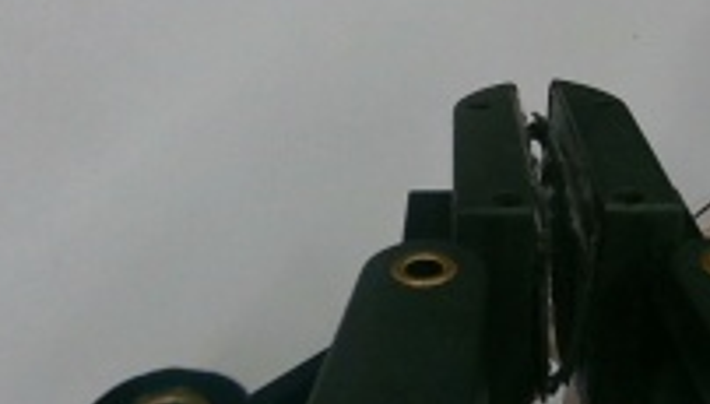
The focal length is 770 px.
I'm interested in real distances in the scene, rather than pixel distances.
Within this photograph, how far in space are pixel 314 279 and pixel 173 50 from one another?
3.92 inches

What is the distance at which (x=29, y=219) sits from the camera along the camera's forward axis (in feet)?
0.740

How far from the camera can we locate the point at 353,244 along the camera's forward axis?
226 mm

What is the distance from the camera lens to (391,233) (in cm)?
22.9

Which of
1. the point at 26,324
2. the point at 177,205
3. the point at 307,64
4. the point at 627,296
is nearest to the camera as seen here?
the point at 627,296

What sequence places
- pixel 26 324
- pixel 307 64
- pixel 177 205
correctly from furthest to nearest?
pixel 307 64 > pixel 177 205 > pixel 26 324

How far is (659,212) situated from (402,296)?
1.14 inches

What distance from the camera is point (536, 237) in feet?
0.273

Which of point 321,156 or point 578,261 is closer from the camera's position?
point 578,261

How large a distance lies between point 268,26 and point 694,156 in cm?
15.8

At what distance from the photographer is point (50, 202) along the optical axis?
230 millimetres

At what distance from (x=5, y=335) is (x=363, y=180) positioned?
0.103 meters

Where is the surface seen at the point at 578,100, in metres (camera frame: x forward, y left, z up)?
(0.104, -0.032, 0.014)

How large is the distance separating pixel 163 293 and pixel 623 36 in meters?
0.194

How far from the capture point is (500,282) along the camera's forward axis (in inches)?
3.27

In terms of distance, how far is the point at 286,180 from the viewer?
238 mm

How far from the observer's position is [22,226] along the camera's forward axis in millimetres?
224

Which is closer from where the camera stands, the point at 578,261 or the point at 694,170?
the point at 578,261

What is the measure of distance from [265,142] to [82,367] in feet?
0.273

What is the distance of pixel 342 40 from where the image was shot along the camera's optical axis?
27.5 centimetres

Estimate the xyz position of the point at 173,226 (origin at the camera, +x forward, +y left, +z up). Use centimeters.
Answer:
(22.6, 5.0, -0.7)

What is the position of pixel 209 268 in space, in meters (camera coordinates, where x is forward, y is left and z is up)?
(0.220, 0.039, -0.018)

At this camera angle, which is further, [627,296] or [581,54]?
[581,54]
